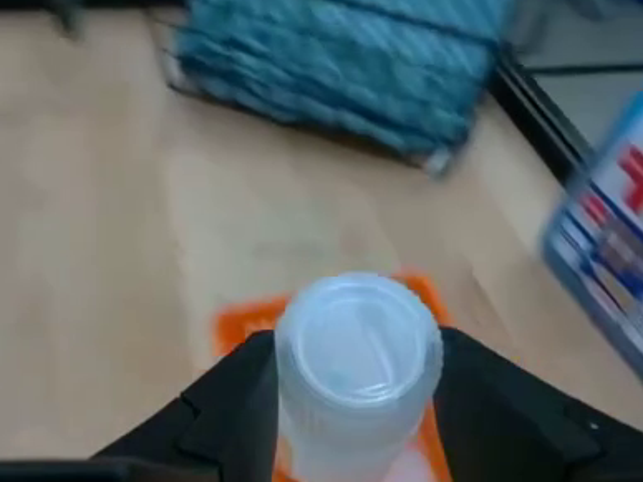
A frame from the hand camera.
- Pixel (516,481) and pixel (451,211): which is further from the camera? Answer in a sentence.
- I'd go with pixel (451,211).
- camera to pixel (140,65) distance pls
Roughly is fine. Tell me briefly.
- Around 455mm.
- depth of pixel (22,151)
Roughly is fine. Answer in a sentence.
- It's roughly 371mm from the lens.
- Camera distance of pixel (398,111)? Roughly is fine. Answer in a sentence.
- I'd estimate 393mm.
